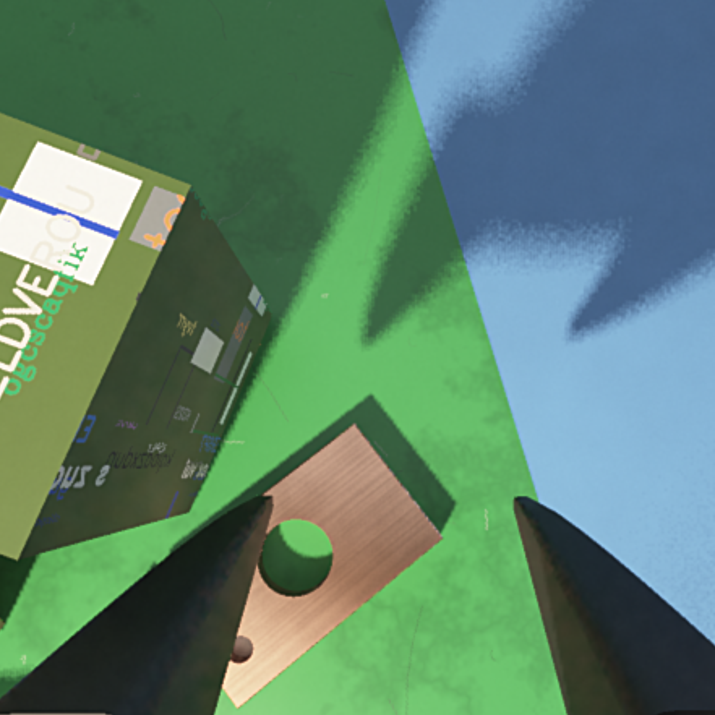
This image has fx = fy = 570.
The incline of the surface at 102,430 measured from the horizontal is 90 deg.
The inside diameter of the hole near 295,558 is 24 mm.
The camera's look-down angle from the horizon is 79 deg.
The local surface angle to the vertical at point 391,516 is 90 deg.
